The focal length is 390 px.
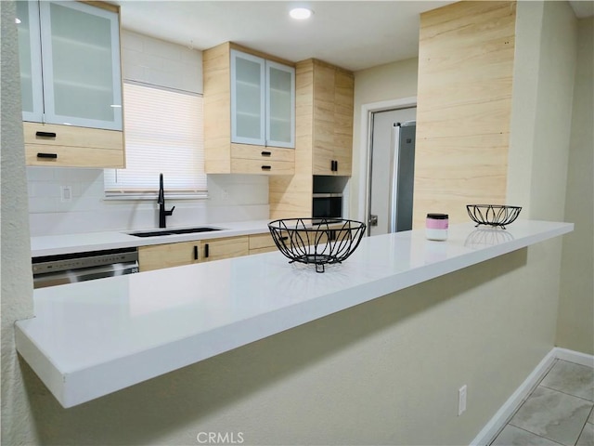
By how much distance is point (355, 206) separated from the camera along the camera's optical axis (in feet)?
14.0

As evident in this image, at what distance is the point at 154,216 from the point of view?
3299 mm

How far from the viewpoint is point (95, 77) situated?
264 centimetres

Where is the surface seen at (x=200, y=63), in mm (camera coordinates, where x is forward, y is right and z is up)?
(3590, -900, 1477)

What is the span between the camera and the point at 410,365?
1436mm

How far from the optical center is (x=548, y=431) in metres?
2.19

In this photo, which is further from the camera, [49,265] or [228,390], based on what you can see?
[49,265]

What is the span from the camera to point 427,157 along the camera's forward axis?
278 centimetres

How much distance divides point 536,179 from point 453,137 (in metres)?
0.58

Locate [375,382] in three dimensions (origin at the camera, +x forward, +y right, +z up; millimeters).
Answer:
(1270, 257, -522)

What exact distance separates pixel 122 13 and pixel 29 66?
791 millimetres

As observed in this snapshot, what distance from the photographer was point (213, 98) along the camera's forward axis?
3521mm

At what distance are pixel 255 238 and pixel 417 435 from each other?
2081 mm

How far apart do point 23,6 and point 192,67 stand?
143cm

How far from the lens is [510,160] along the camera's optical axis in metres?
2.35

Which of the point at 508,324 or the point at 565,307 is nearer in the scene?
the point at 508,324

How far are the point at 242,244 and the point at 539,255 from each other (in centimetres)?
215

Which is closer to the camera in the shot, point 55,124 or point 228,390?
point 228,390

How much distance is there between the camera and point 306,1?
8.49 ft

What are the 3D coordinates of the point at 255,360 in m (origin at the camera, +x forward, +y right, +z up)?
(0.90, -0.10, -0.32)

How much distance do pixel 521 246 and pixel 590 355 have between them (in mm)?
2144

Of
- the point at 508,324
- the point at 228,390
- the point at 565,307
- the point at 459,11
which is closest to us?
the point at 228,390

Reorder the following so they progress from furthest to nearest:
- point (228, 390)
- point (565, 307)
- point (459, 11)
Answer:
point (565, 307)
point (459, 11)
point (228, 390)
